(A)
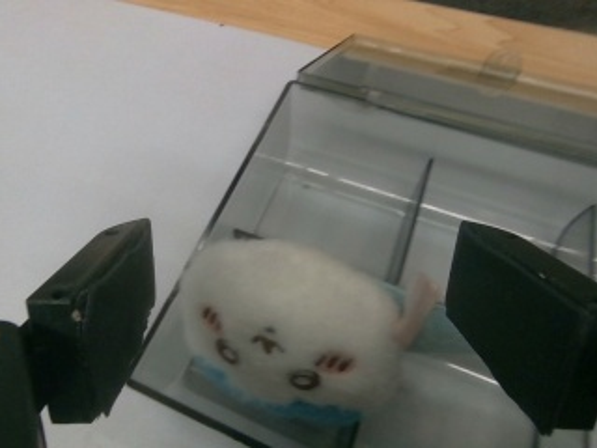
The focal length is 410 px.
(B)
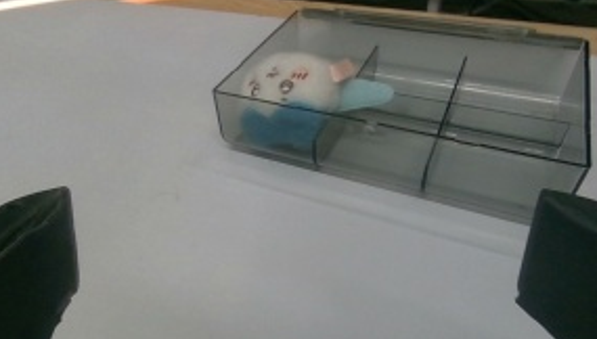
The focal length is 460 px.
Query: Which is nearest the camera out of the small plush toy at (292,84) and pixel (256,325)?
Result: The nearer one is pixel (256,325).
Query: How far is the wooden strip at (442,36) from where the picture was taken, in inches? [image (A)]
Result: It's about 11.0 inches away.
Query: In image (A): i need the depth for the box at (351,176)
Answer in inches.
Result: 7.4 inches.
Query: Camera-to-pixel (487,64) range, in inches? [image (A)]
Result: Somewhere near 10.0 inches.
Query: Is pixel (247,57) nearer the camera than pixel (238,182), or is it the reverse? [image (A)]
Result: Going with pixel (238,182).
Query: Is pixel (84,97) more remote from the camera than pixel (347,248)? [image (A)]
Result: yes
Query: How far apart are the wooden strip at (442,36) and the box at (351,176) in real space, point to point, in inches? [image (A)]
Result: 6.1 inches
